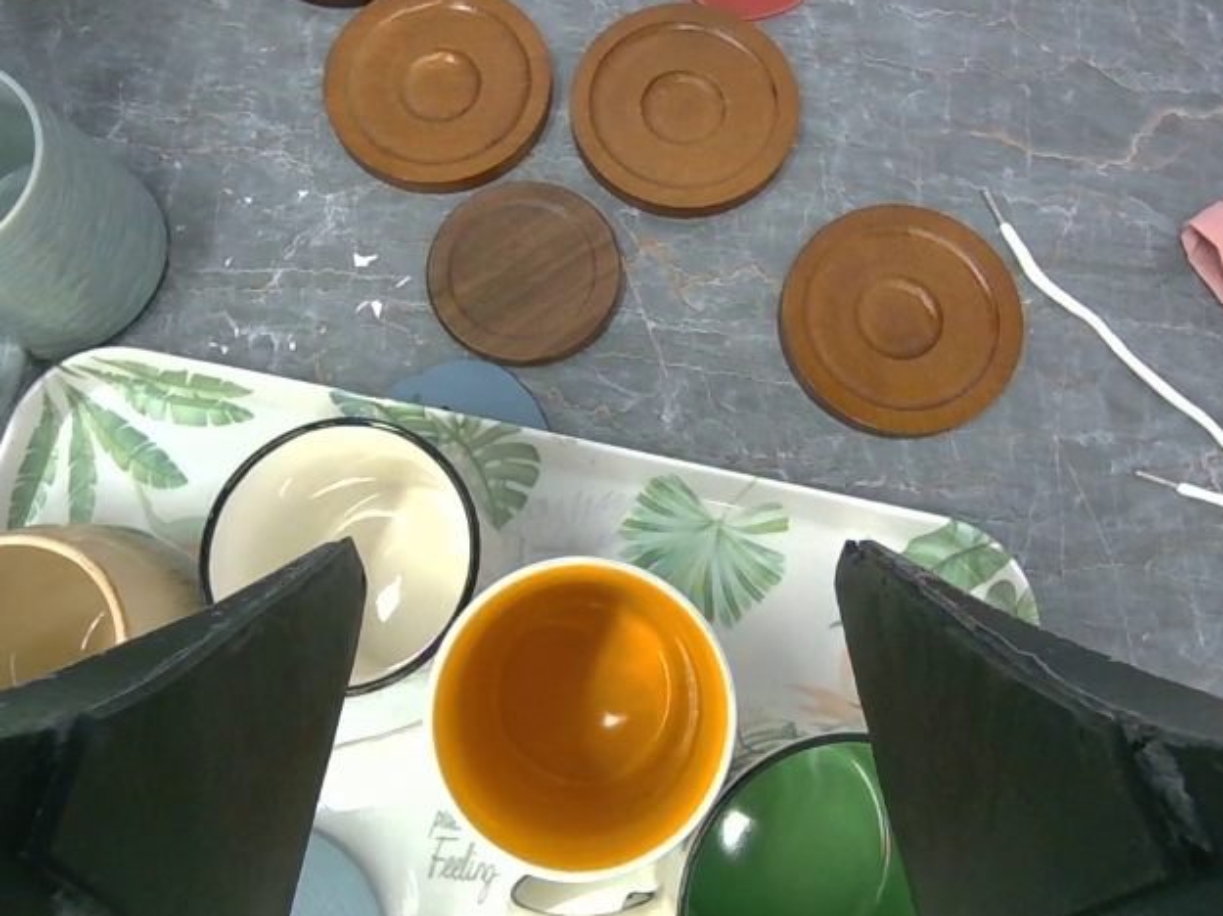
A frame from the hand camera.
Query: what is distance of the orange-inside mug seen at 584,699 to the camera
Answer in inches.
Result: I'd say 13.6 in.
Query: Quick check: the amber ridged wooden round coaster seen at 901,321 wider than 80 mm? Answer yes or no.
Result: yes
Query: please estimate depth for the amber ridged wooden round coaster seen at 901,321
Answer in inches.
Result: Close to 15.2 in.
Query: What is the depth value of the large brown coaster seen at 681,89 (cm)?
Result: The large brown coaster seen at 681,89 sits about 41.0 cm away.
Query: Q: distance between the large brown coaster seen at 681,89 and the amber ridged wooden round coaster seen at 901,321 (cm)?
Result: About 15.5 cm apart.
